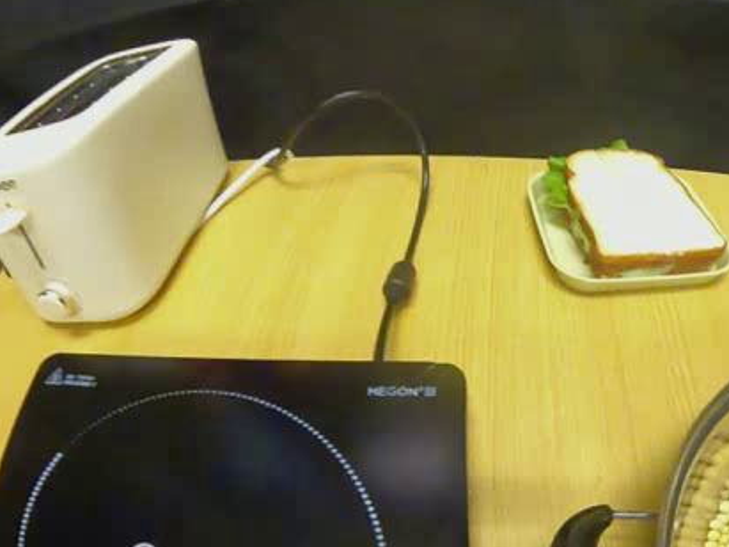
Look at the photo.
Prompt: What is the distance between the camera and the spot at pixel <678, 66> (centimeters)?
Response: Looks like 47.5 centimeters.

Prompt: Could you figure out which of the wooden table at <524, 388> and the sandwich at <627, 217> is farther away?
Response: It's the sandwich.

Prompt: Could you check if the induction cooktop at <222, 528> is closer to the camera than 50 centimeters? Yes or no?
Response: yes

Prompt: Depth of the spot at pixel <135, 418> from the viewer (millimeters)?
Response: 280 millimeters.

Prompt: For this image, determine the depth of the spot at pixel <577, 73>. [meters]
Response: That's 0.518 meters.

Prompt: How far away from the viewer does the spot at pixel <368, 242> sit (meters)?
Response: About 0.446 meters.

